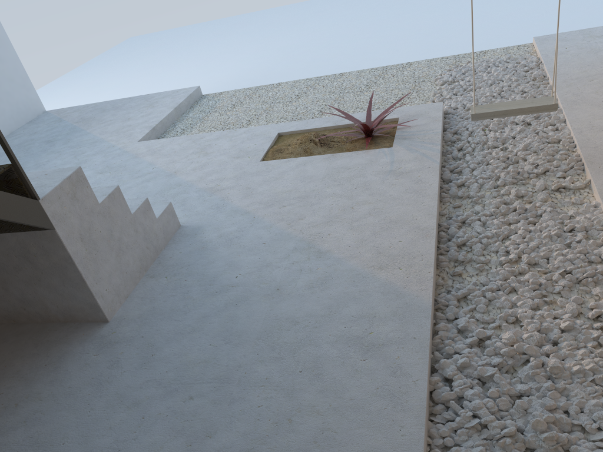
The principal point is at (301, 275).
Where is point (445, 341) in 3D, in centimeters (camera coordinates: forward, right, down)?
(217, 60, 28)

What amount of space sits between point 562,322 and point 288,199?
1836 millimetres

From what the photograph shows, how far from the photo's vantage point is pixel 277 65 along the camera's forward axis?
929cm

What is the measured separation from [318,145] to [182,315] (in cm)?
196

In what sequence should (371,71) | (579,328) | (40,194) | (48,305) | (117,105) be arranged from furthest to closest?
(117,105) > (371,71) > (48,305) > (40,194) > (579,328)

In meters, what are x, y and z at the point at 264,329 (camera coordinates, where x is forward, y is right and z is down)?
(2.41, -0.17, 0.25)

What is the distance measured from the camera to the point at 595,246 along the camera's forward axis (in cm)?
250

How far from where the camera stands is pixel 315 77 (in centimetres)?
587

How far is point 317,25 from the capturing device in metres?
11.4

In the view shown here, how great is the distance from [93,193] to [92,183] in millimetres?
1942

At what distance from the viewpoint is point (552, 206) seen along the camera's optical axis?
112 inches

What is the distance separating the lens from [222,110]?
565 cm

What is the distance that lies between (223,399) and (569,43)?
4.67 metres

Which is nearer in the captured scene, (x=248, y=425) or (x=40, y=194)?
(x=248, y=425)

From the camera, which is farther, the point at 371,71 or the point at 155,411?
the point at 371,71

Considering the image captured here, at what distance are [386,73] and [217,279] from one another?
12.0 feet

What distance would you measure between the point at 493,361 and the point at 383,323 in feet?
1.55

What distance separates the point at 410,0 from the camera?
11291mm

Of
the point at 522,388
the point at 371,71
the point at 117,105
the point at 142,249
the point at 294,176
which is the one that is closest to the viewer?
the point at 522,388

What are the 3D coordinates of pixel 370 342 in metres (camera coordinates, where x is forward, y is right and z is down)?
(2.19, 0.29, 0.28)

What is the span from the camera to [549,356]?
206 centimetres

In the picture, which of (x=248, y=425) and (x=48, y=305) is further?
(x=48, y=305)

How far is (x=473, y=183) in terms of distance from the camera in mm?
3215
